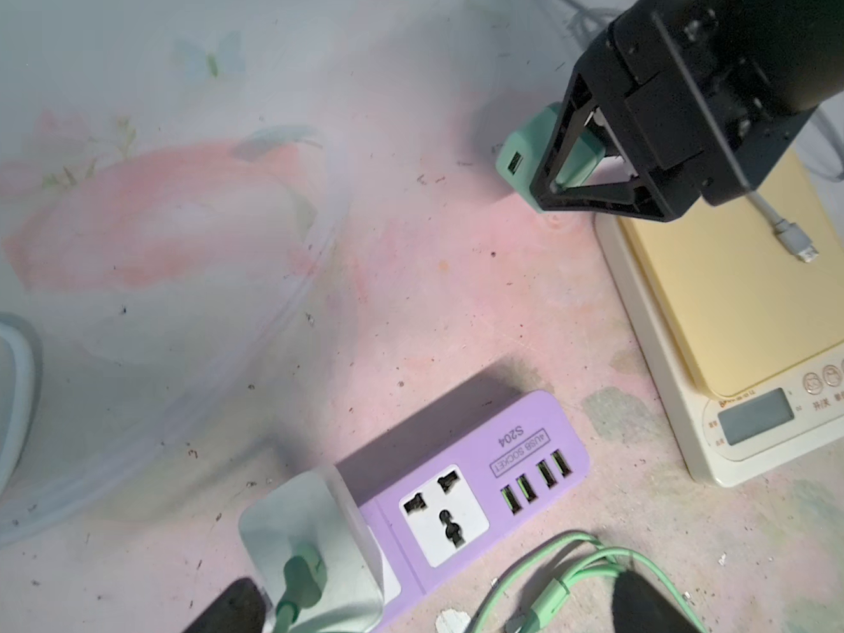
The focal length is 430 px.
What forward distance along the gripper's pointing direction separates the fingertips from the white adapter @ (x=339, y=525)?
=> approx. 41 mm
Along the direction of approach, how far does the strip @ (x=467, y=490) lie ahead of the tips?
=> approx. 92 mm
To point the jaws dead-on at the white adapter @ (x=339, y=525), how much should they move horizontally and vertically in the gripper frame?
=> left: 33 mm, then down: 31 mm
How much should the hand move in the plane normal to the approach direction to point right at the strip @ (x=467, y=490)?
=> right: 15 mm, then down: 68 mm
